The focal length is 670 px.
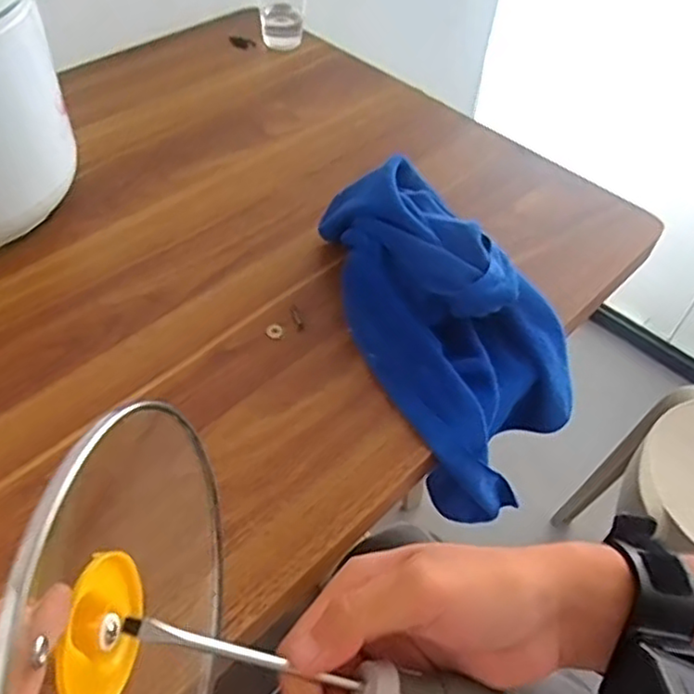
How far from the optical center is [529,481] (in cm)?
121.7

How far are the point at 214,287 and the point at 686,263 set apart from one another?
1.314m

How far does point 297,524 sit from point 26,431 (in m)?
0.197

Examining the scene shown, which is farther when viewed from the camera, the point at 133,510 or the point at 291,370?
the point at 291,370

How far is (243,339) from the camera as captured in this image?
1.686ft

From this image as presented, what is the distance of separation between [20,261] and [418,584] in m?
0.449

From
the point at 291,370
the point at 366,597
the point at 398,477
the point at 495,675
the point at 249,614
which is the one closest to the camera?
the point at 366,597

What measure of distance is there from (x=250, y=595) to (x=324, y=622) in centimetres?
14.5

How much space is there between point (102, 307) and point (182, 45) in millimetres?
458

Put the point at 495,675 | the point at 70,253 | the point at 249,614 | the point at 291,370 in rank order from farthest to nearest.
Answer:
the point at 70,253 → the point at 291,370 → the point at 249,614 → the point at 495,675

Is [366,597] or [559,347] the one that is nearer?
[366,597]

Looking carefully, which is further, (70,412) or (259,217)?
(259,217)

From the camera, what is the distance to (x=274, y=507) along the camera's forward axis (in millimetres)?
424

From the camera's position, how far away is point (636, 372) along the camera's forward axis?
4.848ft

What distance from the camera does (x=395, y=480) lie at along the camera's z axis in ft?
1.452

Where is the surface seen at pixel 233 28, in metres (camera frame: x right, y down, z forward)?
(-0.145, -0.406, 0.853)

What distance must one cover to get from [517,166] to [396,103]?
0.156 m

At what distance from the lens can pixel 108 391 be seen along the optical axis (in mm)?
475

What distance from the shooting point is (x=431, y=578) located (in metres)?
0.255

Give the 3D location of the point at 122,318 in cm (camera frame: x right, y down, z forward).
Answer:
(-17.4, -2.2, 52.0)

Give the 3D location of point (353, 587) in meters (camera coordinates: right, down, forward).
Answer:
(0.003, 0.095, 0.264)

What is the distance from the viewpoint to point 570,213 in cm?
66.2

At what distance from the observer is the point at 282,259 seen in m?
0.576
